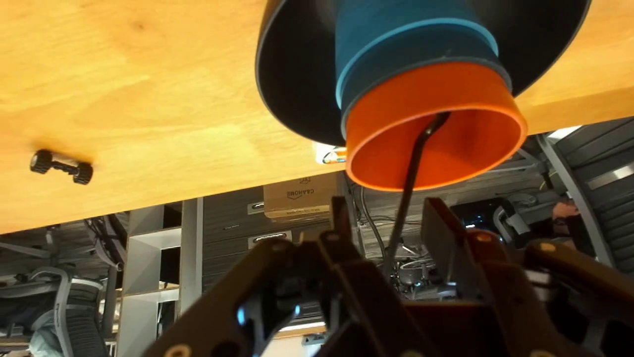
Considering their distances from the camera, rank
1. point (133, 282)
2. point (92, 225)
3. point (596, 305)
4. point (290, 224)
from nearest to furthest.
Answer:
point (596, 305), point (290, 224), point (133, 282), point (92, 225)

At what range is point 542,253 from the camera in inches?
4.53

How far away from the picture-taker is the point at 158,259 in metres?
2.136

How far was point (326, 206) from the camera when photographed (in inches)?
61.37

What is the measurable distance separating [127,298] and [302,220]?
41.94 inches

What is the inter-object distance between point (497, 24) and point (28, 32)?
282 millimetres

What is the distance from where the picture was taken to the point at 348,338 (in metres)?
0.084

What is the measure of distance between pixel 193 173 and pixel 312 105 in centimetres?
22.3

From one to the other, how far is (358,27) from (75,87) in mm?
226

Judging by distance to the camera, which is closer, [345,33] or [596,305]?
[596,305]

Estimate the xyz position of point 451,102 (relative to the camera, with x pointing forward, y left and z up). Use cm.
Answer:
(13.1, -4.8, 2.8)

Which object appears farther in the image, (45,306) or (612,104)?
(45,306)

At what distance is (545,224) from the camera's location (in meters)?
1.738

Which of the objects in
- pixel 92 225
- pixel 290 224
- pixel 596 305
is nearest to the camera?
pixel 596 305

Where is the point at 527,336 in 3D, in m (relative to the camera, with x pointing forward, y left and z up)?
(0.073, -0.042, -0.031)

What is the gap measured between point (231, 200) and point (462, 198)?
190.2 centimetres

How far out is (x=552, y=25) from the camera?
18.4cm

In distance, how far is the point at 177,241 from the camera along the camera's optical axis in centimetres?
210.5

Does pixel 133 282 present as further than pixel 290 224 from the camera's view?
Yes

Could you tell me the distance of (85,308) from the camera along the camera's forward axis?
101.60 inches

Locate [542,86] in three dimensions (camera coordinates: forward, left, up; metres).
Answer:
(0.344, -0.213, 0.090)

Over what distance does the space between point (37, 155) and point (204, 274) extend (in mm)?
1414

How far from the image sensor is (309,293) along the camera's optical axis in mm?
121
